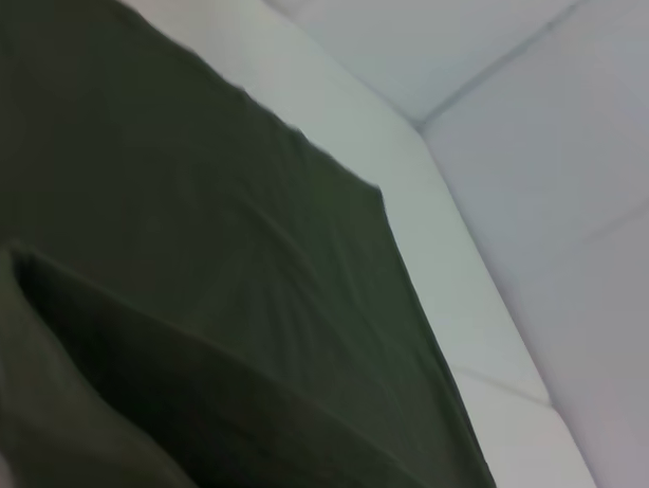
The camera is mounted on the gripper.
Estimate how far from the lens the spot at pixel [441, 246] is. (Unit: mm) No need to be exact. about 912mm
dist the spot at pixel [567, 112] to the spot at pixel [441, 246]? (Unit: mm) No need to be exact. about 330mm
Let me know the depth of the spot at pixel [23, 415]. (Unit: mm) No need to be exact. about 270mm
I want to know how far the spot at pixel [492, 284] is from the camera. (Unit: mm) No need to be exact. about 1011mm
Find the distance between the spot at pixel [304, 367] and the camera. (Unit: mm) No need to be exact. about 460mm
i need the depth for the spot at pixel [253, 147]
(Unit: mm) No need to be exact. about 604mm
